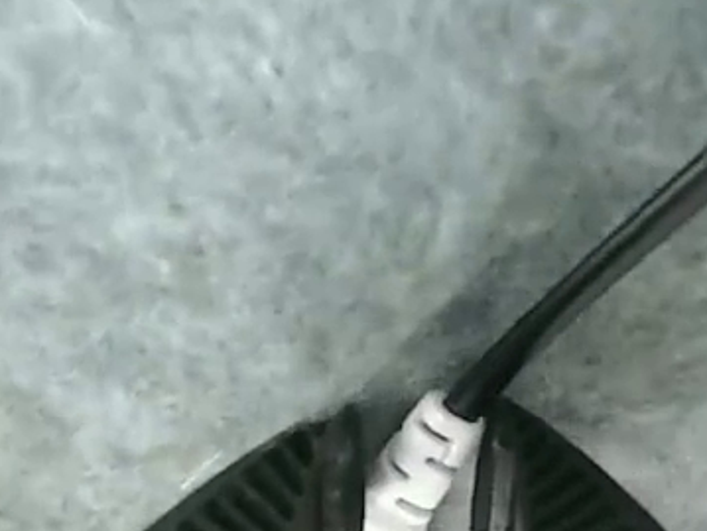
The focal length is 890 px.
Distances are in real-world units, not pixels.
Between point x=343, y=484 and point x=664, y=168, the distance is 0.057 metres.
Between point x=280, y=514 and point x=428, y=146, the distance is 0.048 metres.
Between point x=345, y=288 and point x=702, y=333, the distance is 0.048 metres.
